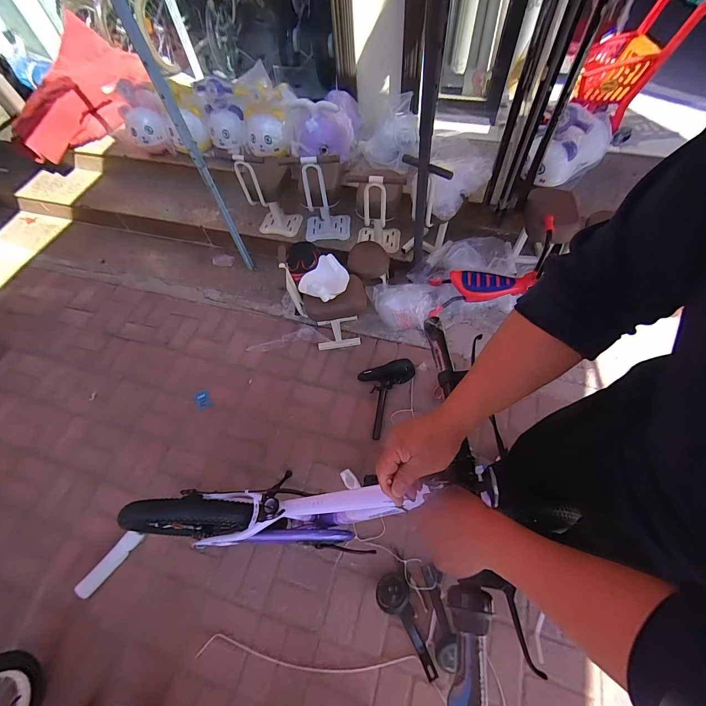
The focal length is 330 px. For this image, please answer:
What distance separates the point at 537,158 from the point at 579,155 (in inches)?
8.89

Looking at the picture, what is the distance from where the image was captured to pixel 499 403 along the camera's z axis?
0.413m

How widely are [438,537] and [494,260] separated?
1.368m

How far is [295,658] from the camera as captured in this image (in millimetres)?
1009

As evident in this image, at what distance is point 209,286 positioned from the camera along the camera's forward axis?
1802mm

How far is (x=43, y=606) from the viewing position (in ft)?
3.466

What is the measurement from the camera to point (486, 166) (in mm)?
1249

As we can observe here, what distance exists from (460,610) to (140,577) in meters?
1.205

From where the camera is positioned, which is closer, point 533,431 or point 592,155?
point 533,431

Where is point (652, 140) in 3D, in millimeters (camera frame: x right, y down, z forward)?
(1466, -1036, 1598)

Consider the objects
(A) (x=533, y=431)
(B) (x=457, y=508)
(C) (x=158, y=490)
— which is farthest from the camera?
(C) (x=158, y=490)

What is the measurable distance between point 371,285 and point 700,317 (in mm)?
1188

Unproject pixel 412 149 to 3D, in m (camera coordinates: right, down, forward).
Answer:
(0.291, -0.984, 1.605)

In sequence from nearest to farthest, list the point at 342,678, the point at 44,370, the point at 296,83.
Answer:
the point at 342,678
the point at 44,370
the point at 296,83

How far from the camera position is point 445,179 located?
1.181m

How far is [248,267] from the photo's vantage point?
189.7cm

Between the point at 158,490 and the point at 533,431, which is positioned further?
the point at 158,490

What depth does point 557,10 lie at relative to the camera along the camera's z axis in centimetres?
110.5

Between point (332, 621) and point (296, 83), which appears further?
point (296, 83)

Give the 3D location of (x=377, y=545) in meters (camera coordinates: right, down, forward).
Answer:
(0.084, 0.670, 1.139)

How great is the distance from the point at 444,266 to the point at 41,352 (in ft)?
6.436

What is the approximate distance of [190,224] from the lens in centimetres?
186.7

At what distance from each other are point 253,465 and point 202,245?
1.337 meters
